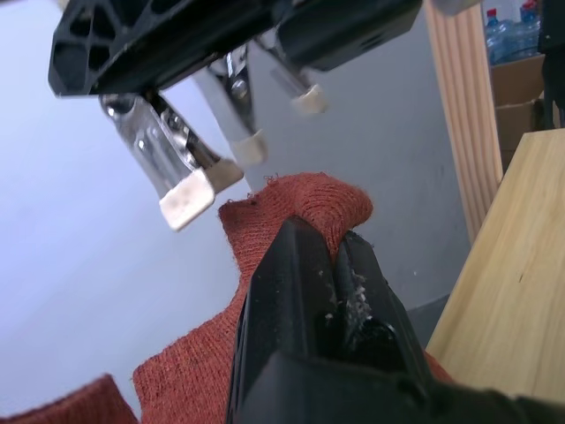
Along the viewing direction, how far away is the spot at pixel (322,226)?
85mm.
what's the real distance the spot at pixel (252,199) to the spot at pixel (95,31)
63mm.
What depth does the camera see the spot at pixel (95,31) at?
82mm.
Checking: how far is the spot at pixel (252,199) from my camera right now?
118mm.
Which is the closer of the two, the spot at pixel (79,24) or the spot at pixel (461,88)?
The spot at pixel (79,24).
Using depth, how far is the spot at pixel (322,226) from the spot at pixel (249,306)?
29mm.
